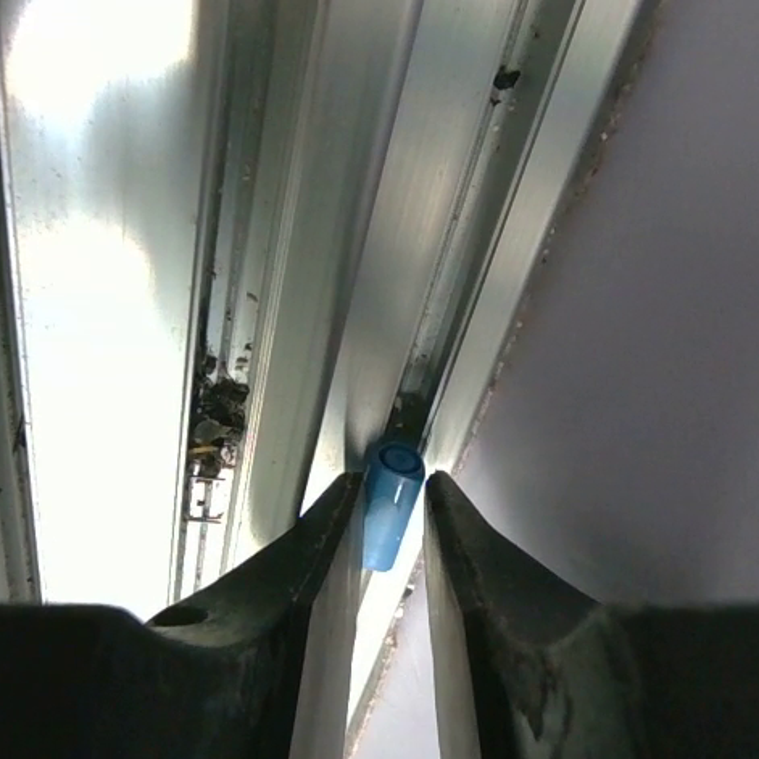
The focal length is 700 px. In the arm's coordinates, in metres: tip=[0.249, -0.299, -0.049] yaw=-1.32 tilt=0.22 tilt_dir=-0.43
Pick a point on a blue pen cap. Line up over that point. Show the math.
Blue pen cap: at (398, 466)
Spot straight below the gripper: (389, 480)
Error right in the image ≈ 0.001 m
Error up in the image ≈ 0.005 m
Image right, in the arm's axes = (cos(yaw), sin(yaw)) = (cos(-1.32), sin(-1.32)) = (0.248, -0.969)
Image up, in the arm's axes = (-sin(yaw), cos(yaw)) = (0.969, 0.248)
Move = error right × image right + error up × image up = 0.001 × (0.248, -0.969) + 0.005 × (0.969, 0.248) = (0.005, 0.000) m
Goal = tip + move = (0.249, -0.299) + (0.005, 0.000) = (0.254, -0.299) m
Length of the move = √(0.005² + 0.000²) = 0.005 m
Lined up before the move (within 0.02 m)? 0.005 < 0.02, so yes
